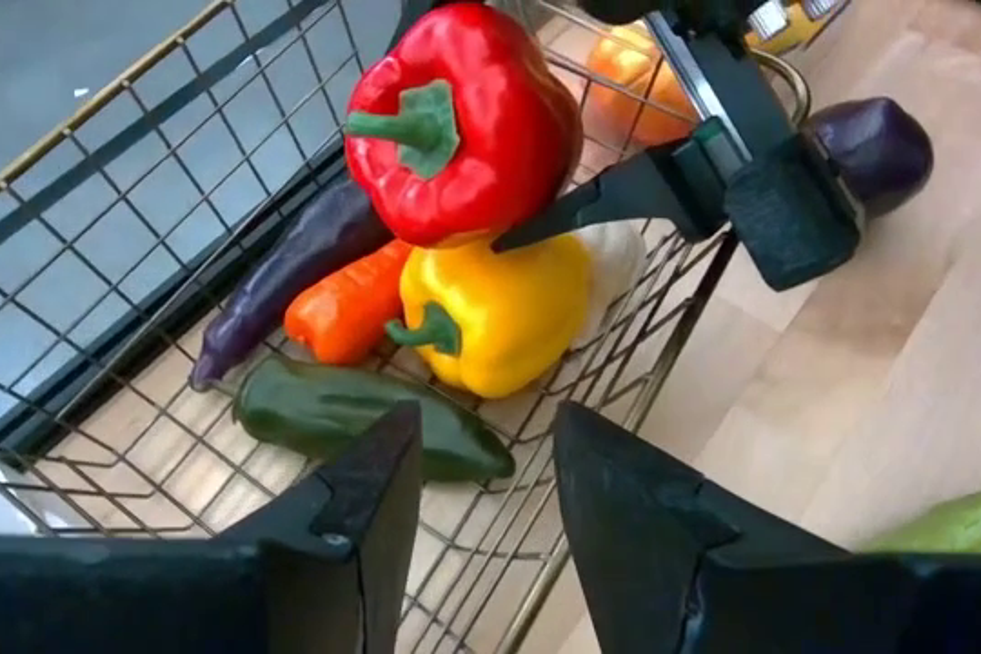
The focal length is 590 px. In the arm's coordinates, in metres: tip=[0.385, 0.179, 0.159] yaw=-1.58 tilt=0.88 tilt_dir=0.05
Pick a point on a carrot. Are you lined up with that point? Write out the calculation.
Carrot: at (351, 307)
Spot straight below the gripper: (480, 574)
Error right in the picture ≈ -0.055 m
Error up in the picture ≈ 0.110 m
Picture right, in the arm's axes = (cos(yaw), sin(yaw)) = (cos(-1.58), sin(-1.58)) = (-0.009, -1.000)
Picture up, in the arm's axes = (-sin(yaw), cos(yaw)) = (1.000, -0.009)
Move = error right * picture right + error up * picture up = -0.055 * (-0.009, -1.000) + 0.110 * (1.000, -0.009) = (0.110, 0.054) m
Goal = tip + move = (0.385, 0.179) + (0.110, 0.054) = (0.495, 0.233) m
Distance to move = sqrt(0.110^2 + 0.054^2) = 0.123 m
Lined up (within 0.02 m)? 0.123 >= 0.02, so no
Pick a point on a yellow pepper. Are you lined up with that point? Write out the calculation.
Yellow pepper: at (496, 309)
Spot straight below the gripper: (480, 574)
Error right in the picture ≈ 0.010 m
Error up in the picture ≈ 0.088 m
Picture right, in the arm's axes = (cos(yaw), sin(yaw)) = (cos(-1.58), sin(-1.58)) = (-0.009, -1.000)
Picture up, in the arm's axes = (-sin(yaw), cos(yaw)) = (1.000, -0.009)
Move = error right * picture right + error up * picture up = 0.010 * (-0.009, -1.000) + 0.088 * (1.000, -0.009) = (0.088, -0.011) m
Goal = tip + move = (0.385, 0.179) + (0.088, -0.011) = (0.473, 0.168) m
Distance to move = sqrt(0.088^2 + (-0.011)^2) = 0.089 m
Lined up (within 0.02 m)? 0.089 >= 0.02, so no
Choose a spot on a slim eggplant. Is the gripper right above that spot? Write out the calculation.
Slim eggplant: at (287, 275)
Spot straight below the gripper: (480, 574)
Error right in the picture ≈ -0.088 m
Error up in the picture ≈ 0.132 m
Picture right, in the arm's axes = (cos(yaw), sin(yaw)) = (cos(-1.58), sin(-1.58)) = (-0.009, -1.000)
Picture up, in the arm's axes = (-sin(yaw), cos(yaw)) = (1.000, -0.009)
Move = error right * picture right + error up * picture up = -0.088 * (-0.009, -1.000) + 0.132 * (1.000, -0.009) = (0.133, 0.087) m
Goal = tip + move = (0.385, 0.179) + (0.133, 0.087) = (0.518, 0.266) m
Distance to move = sqrt(0.133^2 + 0.087^2) = 0.159 m
Lined up (within 0.02 m)? 0.159 >= 0.02, so no
